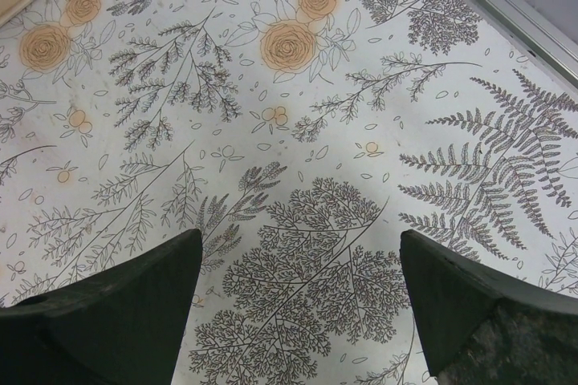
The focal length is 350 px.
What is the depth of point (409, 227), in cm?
21.4
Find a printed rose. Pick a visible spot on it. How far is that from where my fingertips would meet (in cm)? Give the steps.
Where the fingertips would meet: pixel (299, 237), depth ≈ 14.9 cm
Printed rose: pixel (287, 42), depth ≈ 24.1 cm
Forward = object depth - fingertip depth = 24.1 - 14.9 = 9.2 cm
Right of the fingertips ≈ -0.9 cm
Down from the fingertips ≈ -12.5 cm
Total distance = sqrt(forward^2 + right^2 + down^2) = sqrt(9.2^2 + (-0.9)^2 + (-12.5)^2) = 15.5 cm
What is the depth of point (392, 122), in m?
0.226
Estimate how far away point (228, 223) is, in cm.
22.3
